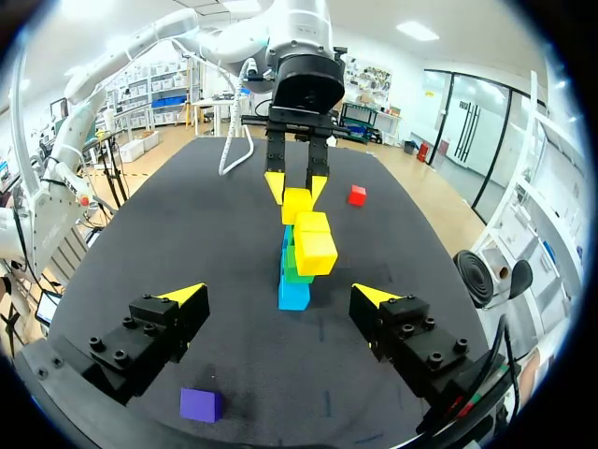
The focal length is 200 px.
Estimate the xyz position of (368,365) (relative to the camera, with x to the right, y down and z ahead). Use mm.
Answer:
(89, 159, 154)

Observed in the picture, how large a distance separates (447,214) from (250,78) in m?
2.751

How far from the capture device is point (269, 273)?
244 millimetres

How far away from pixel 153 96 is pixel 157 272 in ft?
16.926

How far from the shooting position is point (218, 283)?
0.222 m

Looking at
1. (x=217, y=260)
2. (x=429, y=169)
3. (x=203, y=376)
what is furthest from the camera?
(x=429, y=169)

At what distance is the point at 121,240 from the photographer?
0.791ft

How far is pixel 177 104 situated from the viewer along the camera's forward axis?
335.4 cm

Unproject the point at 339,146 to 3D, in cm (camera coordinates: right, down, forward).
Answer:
(93.9, -124.2, 321.3)

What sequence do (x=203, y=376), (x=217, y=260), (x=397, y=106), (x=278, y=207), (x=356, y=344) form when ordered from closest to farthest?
(x=203, y=376), (x=356, y=344), (x=217, y=260), (x=278, y=207), (x=397, y=106)

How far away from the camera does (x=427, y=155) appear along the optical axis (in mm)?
3543

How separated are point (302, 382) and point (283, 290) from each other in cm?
10.1

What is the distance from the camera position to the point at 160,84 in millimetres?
3018

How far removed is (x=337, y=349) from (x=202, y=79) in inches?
187.04

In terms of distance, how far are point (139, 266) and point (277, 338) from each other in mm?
208

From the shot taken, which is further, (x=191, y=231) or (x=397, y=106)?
(x=397, y=106)

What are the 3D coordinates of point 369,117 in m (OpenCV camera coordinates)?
(1.825, -2.183, 3.640)

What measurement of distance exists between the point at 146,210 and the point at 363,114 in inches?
174.78

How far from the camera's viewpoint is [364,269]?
10.33 inches

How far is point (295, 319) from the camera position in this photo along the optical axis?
7.81 inches

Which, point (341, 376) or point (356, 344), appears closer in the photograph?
point (341, 376)

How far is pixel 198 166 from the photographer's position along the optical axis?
0.452 m

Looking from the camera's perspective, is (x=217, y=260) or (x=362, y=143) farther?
(x=362, y=143)
